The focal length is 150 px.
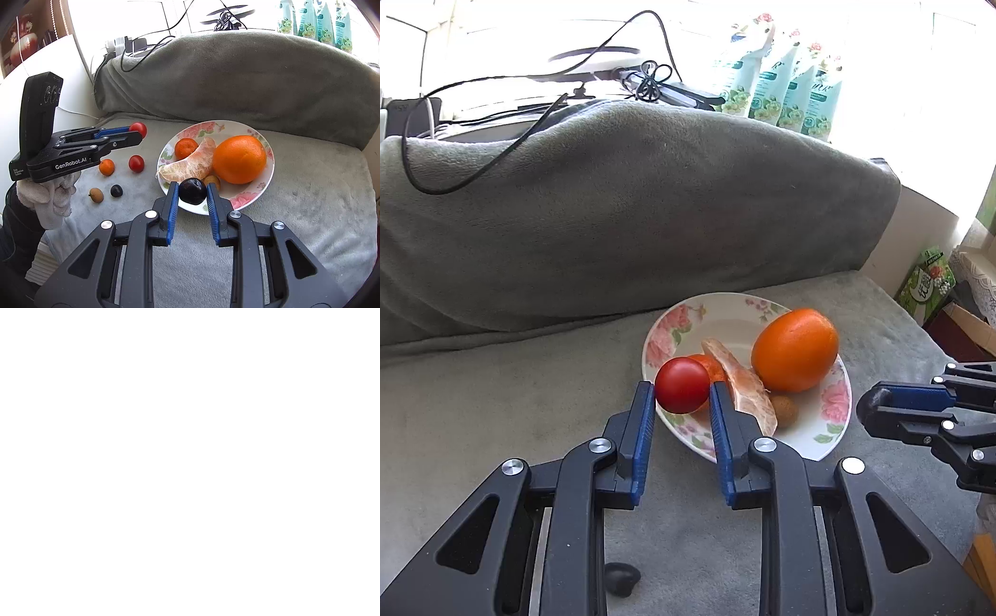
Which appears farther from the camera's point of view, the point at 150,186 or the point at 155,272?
the point at 150,186

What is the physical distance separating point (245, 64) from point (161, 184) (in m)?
0.23

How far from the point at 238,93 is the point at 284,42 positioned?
13.2cm

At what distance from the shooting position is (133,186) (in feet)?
0.80

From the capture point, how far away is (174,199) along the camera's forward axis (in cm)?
9.7

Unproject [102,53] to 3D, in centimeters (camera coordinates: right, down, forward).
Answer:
(-33.9, -36.8, 38.9)

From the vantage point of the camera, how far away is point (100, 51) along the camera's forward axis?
1.251 ft

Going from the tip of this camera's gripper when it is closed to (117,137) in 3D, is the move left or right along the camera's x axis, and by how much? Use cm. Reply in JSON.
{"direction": "left", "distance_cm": 8.7}

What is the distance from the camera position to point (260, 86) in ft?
0.71

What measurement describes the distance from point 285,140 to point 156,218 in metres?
0.27

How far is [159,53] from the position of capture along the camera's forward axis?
0.22m

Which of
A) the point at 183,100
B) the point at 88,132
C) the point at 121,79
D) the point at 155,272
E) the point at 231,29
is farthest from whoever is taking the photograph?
the point at 121,79

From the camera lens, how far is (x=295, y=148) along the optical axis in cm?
22.2

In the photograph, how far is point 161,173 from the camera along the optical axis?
0.19m

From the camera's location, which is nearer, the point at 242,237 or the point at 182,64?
the point at 242,237

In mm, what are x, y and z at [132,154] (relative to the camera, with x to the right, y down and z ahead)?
(-129, 11, 305)

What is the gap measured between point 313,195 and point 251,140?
13.7cm

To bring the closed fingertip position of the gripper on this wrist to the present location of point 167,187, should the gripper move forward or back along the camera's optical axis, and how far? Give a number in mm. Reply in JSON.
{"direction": "forward", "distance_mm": 68}

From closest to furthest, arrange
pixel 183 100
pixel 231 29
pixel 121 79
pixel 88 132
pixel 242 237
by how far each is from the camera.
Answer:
pixel 242 237, pixel 88 132, pixel 231 29, pixel 183 100, pixel 121 79

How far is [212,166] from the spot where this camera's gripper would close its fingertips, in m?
0.09

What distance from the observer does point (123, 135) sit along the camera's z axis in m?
0.16

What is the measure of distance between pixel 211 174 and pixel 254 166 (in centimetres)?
7.1

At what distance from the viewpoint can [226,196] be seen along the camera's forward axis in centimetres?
18.4

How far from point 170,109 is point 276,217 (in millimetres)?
308

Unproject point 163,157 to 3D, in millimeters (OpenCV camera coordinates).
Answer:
(-45, 12, 238)

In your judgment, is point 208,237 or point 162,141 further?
point 162,141

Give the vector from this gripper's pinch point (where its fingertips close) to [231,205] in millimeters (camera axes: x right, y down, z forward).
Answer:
(25, 0, -40)
